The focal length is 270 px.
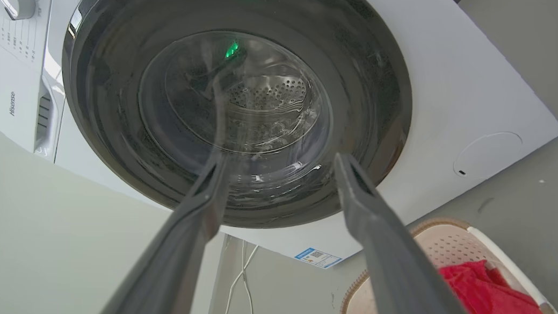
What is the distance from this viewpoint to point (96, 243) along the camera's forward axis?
43.06 inches

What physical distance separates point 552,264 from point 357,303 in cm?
31.8

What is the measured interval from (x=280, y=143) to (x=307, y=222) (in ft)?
0.559

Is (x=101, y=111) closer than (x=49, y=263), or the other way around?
(x=101, y=111)

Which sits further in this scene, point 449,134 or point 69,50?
point 449,134

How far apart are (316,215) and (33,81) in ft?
1.746

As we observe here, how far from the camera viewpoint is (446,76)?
366mm

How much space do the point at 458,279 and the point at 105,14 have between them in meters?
0.626

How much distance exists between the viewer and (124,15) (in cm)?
29.0

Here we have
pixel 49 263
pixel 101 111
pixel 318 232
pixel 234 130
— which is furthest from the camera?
pixel 49 263

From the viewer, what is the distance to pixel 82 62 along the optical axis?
0.330m

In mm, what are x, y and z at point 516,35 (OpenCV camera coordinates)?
(571, -291, 599)

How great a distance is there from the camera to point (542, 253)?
0.406 meters

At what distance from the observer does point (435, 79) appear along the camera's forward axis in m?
0.370

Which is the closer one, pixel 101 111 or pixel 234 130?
pixel 101 111

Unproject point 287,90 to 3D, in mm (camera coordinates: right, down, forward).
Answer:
(13, -106, 414)

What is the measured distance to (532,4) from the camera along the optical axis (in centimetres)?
59.2

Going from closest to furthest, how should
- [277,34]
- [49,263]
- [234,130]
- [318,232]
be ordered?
1. [277,34]
2. [234,130]
3. [318,232]
4. [49,263]

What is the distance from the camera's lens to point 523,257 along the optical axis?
0.425m

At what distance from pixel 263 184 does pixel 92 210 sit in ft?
3.235

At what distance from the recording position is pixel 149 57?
13.53 inches

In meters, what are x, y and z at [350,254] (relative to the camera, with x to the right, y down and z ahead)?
(0.185, 0.251, 0.694)

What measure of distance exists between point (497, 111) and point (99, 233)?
136.9 cm
